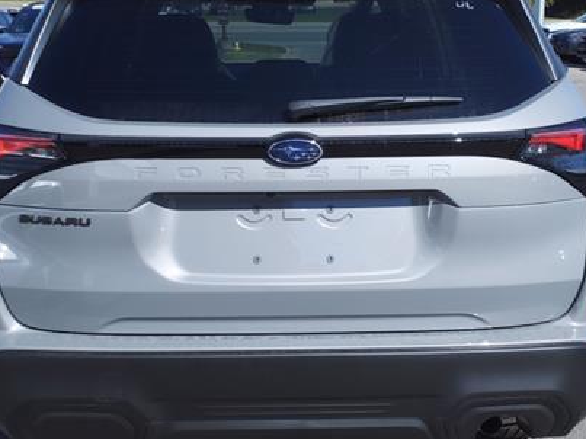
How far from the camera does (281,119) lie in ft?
8.36

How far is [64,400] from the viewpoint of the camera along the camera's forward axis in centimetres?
262

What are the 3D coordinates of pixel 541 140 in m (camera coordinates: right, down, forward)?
(0.74, -0.24, 2.61)

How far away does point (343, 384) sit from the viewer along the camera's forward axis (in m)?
2.59

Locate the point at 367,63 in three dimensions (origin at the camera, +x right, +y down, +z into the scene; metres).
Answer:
(0.23, -0.48, 2.67)

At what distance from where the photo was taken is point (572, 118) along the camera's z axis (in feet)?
8.74

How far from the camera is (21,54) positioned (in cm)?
277

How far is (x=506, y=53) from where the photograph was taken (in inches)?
108

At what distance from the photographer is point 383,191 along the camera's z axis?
8.38 feet

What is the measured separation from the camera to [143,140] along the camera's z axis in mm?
2509

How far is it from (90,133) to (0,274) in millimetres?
513

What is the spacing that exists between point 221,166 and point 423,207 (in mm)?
609

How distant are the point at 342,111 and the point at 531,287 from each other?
78 centimetres

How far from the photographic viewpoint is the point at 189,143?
8.23 ft

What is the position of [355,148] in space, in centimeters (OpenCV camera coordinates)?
(18, -20, 252)

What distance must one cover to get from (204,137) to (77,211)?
43 cm

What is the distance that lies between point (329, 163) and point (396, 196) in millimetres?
227

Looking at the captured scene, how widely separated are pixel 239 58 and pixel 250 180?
1.75ft
